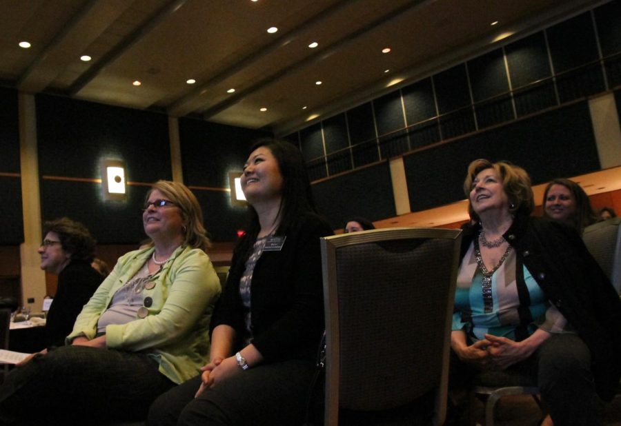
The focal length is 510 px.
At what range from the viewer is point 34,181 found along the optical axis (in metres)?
8.83

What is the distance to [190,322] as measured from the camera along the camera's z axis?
1753 mm

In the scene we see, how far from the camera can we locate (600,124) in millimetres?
7535

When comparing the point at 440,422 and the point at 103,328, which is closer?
the point at 440,422

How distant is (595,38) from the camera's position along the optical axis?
26.7ft

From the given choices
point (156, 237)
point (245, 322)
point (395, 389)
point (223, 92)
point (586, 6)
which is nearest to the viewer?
point (395, 389)

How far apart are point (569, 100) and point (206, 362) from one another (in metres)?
8.14

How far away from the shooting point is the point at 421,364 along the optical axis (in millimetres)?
1261

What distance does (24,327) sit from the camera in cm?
344

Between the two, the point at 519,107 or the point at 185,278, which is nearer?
the point at 185,278

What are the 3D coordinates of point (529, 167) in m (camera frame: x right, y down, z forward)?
(3.53, -0.74, 8.24)

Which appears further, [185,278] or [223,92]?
[223,92]

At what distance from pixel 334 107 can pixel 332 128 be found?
454 mm

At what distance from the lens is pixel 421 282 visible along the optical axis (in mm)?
1232

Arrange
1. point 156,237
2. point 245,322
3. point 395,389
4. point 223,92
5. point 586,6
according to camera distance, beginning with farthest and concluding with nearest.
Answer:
point 223,92 → point 586,6 → point 156,237 → point 245,322 → point 395,389

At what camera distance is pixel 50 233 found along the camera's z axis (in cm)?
275

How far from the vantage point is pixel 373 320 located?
46.4 inches

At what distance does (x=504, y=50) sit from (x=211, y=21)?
17.0ft

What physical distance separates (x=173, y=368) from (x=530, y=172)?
25.7ft

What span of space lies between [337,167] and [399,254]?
33.1ft

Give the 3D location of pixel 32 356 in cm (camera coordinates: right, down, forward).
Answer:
(-99, 51, 182)

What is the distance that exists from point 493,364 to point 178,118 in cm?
1007

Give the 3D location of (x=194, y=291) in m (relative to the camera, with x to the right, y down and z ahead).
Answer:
(-0.40, 0.28, 1.79)
